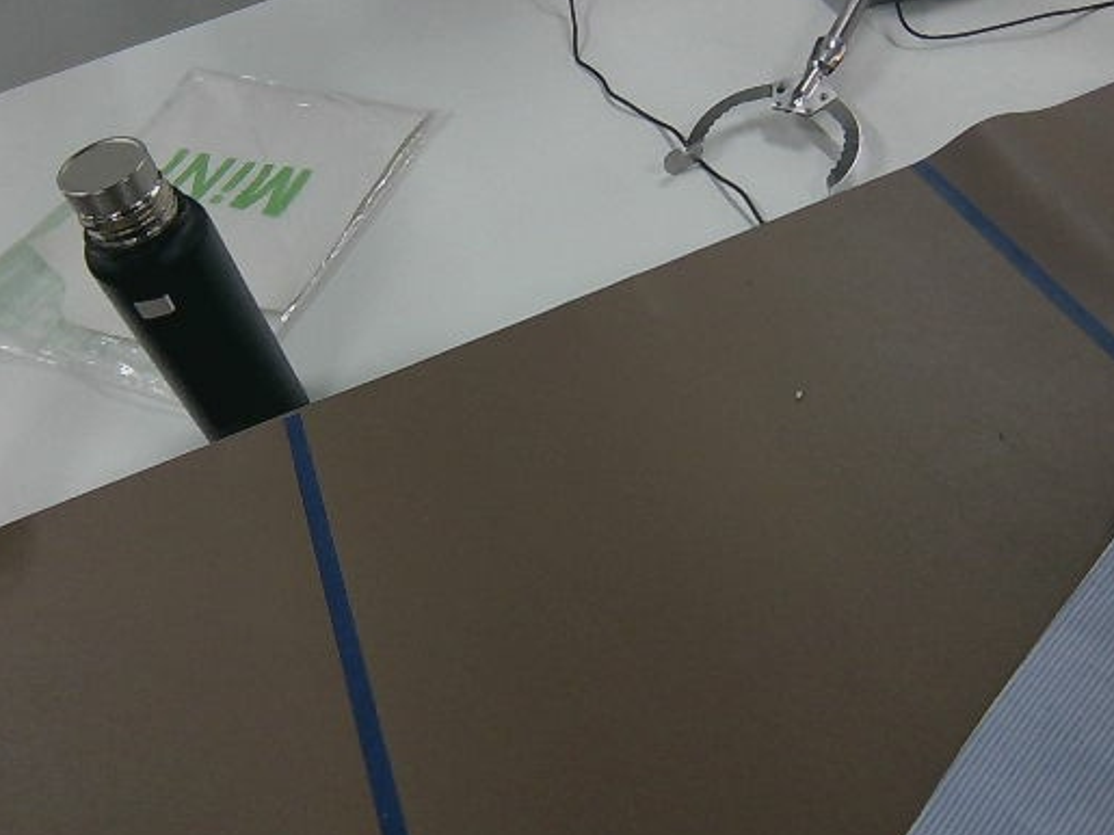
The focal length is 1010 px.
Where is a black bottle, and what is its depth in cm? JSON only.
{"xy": [161, 260], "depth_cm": 53.8}
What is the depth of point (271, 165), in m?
0.90
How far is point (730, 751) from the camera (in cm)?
41.0
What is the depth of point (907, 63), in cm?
85.5
